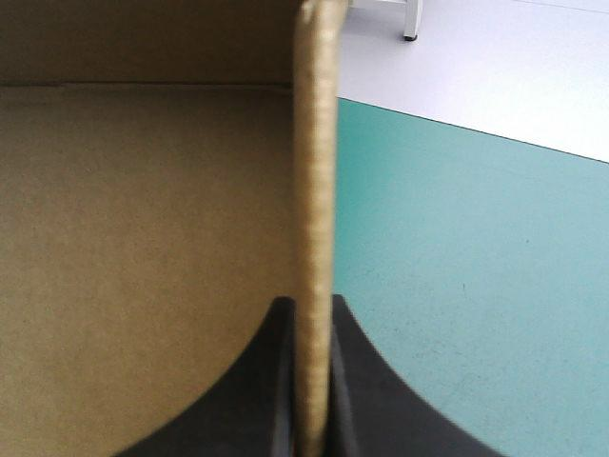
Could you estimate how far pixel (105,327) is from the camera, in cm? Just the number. 19.3
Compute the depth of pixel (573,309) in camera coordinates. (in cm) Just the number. 45.3
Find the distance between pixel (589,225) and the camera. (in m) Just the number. 0.502
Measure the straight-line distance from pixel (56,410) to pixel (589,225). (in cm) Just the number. 51.2
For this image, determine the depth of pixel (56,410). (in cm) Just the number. 19.1
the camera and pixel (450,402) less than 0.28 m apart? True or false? false
